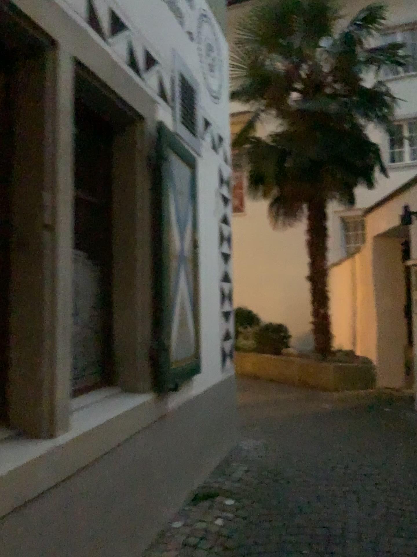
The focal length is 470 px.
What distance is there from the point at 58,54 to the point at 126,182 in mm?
839

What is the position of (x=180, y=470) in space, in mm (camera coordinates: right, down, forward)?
(-174, 1252, 2959)

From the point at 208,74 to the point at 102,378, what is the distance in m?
2.74

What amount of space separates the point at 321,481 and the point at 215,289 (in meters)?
1.63

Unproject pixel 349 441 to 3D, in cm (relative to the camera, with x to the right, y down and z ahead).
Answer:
(124, 148, 408)

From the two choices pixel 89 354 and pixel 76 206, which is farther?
pixel 76 206

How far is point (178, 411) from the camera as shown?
292 cm

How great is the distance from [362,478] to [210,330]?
151 centimetres

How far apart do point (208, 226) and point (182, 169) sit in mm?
732

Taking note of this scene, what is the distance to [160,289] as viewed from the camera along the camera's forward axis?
2.71 m

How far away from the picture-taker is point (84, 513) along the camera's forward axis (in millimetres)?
1891

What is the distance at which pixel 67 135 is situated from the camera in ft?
6.16

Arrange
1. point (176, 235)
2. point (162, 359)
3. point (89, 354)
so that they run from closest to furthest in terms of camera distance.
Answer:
point (89, 354) → point (162, 359) → point (176, 235)

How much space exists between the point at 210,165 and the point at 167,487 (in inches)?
95.3

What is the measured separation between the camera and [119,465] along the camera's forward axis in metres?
2.18

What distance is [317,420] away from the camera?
4855mm

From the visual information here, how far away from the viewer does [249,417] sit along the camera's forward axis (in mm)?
4934

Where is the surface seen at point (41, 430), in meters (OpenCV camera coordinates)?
(-0.62, 0.58, 1.72)

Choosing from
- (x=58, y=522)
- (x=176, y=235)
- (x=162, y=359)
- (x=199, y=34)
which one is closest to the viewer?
(x=58, y=522)

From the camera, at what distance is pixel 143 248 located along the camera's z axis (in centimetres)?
262

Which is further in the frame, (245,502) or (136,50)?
(245,502)

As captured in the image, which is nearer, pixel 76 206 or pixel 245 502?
pixel 76 206

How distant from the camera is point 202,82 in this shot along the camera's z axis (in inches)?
147
